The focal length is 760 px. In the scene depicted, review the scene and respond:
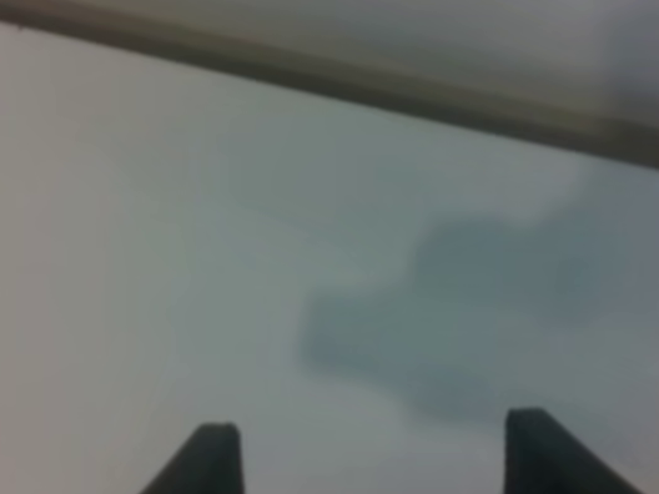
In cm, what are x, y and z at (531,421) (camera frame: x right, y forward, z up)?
(2.9, 11.0, -2.5)

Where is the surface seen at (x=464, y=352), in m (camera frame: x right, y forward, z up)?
(0.047, 0.263, -0.037)

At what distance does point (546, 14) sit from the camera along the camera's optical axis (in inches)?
11.31

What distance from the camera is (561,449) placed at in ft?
0.326

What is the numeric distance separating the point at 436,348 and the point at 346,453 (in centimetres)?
4.7

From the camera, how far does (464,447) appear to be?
254mm

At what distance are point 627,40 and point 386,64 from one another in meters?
0.103

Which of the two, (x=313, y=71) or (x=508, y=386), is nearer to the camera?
(x=508, y=386)

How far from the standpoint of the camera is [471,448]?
253 millimetres

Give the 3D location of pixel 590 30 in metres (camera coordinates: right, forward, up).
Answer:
(0.099, 0.291, 0.082)

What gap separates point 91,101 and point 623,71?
20.9cm

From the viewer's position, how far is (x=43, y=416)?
10.64 inches

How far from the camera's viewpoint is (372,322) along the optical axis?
0.877 feet

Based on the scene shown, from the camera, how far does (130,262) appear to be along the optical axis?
279 millimetres

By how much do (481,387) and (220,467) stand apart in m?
0.172

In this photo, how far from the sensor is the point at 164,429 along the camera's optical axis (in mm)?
265

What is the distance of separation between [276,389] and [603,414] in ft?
0.364

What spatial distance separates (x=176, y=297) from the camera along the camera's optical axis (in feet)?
0.902

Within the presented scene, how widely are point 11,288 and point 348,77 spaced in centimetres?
17.5
